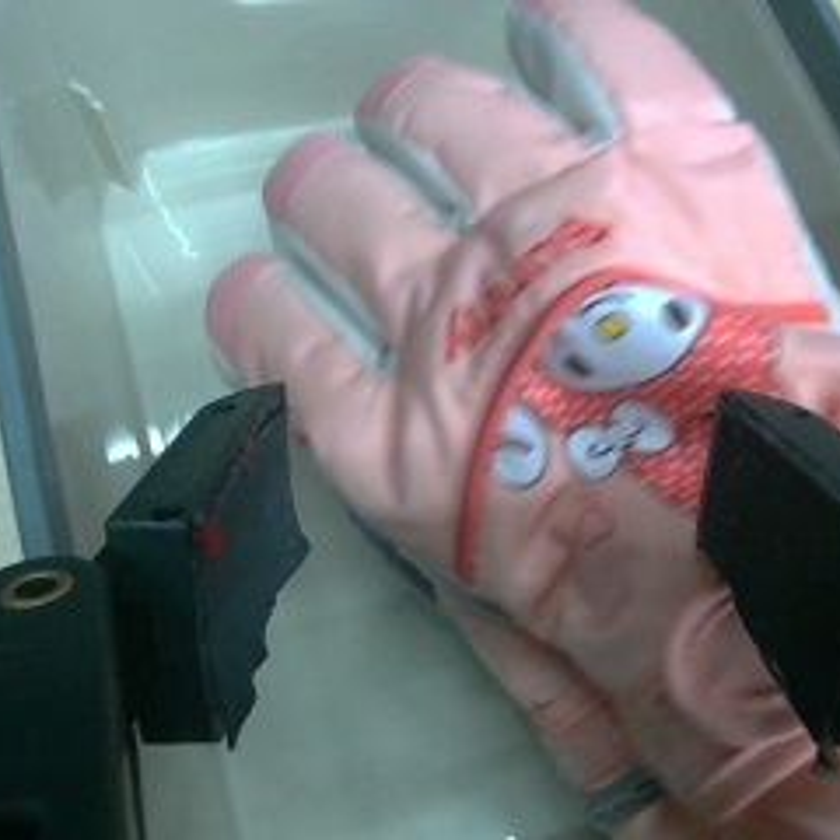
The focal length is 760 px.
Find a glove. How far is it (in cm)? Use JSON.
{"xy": [540, 271], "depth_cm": 12.2}
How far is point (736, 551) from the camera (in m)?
0.089
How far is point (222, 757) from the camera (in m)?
0.184
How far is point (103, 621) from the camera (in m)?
0.063
